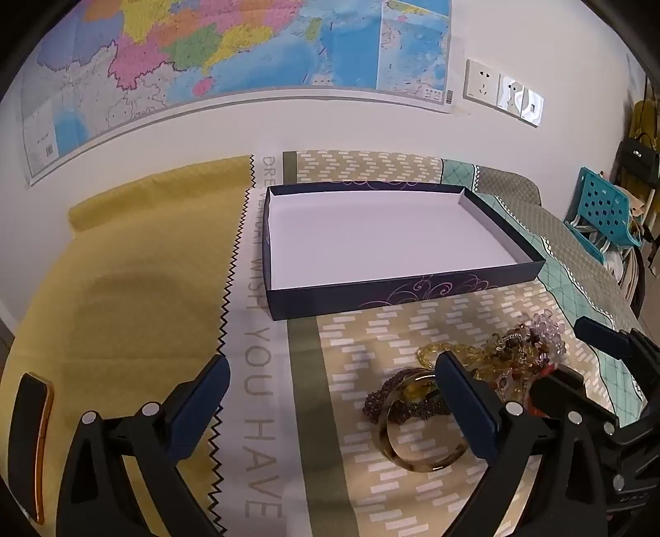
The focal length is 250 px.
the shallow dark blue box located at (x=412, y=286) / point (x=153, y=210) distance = 0.40 m
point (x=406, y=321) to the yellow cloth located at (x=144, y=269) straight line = 0.27 m
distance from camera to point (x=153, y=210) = 0.33 m
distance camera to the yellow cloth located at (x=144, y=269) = 0.22 m
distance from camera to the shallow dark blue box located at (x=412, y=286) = 0.19 m
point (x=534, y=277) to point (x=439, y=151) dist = 0.31 m
